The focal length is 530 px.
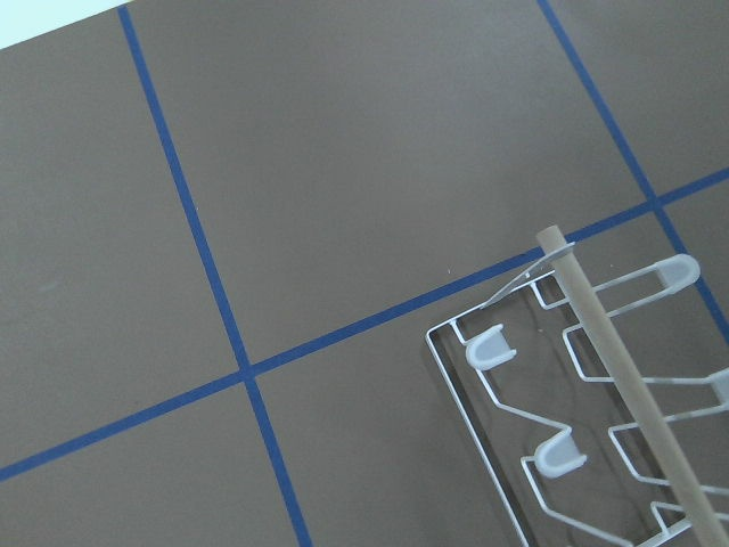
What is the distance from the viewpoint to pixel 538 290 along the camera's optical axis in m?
0.469

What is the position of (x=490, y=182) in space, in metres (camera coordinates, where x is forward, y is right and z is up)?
(0.500, 0.119, 0.088)

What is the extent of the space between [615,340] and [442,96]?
1.043 feet

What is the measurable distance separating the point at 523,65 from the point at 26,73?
0.500m

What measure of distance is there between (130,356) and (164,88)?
26.4cm

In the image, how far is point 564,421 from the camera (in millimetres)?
451

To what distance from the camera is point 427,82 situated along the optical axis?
52.3 centimetres

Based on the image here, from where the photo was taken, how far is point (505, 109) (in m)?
0.516

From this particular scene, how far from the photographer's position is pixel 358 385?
1.509 ft

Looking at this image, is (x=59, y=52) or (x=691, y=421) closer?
(x=691, y=421)

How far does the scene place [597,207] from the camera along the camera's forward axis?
0.493m

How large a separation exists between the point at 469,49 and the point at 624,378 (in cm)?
37.5

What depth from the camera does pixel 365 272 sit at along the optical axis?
0.482m

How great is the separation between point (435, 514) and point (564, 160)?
34.1 centimetres

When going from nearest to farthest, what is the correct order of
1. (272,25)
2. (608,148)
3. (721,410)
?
1. (721,410)
2. (608,148)
3. (272,25)

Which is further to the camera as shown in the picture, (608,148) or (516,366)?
(608,148)

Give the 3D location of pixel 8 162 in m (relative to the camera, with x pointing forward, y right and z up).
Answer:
(0.512, -0.346, 0.110)

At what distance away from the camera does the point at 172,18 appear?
54.3 centimetres

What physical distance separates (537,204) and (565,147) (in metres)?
0.065

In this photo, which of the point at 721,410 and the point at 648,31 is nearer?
the point at 721,410

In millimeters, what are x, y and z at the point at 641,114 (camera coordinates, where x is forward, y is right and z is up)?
(513, 269, 157)

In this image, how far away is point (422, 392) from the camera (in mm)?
458

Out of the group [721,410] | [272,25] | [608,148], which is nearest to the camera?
[721,410]
